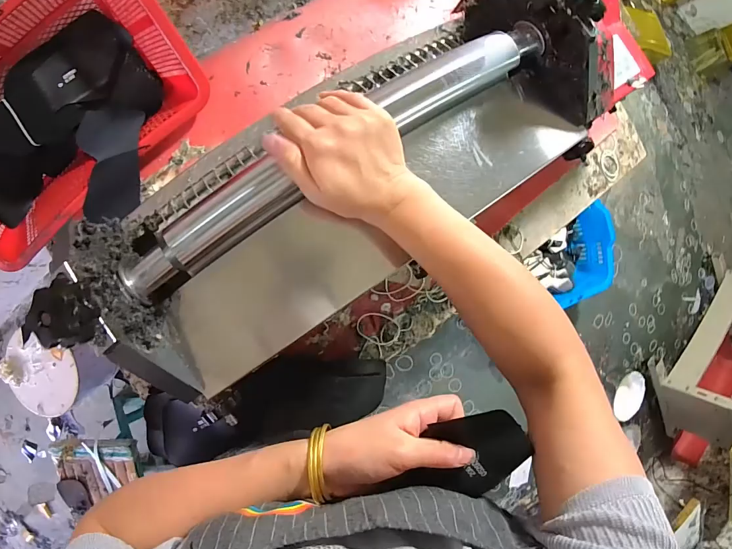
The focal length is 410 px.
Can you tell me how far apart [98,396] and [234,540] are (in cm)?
128.2

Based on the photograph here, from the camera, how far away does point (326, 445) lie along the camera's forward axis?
0.26 meters

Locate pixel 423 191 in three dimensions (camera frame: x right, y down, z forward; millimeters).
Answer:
(46, -66, 314)

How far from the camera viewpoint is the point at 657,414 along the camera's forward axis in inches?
67.07

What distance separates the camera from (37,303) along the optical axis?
18.3 cm

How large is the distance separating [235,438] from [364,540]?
0.36 metres

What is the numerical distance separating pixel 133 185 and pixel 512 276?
46.6cm

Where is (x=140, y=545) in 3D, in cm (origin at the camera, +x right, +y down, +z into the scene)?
(-16.0, 19.5, 21.1)

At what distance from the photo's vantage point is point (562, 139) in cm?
40.6

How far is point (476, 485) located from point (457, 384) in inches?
44.97

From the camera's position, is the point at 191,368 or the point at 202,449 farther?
the point at 202,449

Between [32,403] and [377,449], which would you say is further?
[32,403]

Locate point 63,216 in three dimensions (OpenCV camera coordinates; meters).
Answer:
(-0.392, -0.087, 0.422)

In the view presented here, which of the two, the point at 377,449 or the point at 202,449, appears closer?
the point at 377,449

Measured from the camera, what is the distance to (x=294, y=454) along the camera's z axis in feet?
0.84

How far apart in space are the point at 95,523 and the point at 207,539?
120 mm

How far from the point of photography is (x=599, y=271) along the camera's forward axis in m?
1.26

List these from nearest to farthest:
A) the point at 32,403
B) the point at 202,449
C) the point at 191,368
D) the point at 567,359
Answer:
the point at 567,359, the point at 191,368, the point at 202,449, the point at 32,403

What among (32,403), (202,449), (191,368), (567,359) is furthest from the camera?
(32,403)

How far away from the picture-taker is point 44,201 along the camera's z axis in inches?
18.15

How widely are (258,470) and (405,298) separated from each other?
0.36 m

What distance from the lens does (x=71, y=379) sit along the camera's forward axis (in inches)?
32.55

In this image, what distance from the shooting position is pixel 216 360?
0.54m
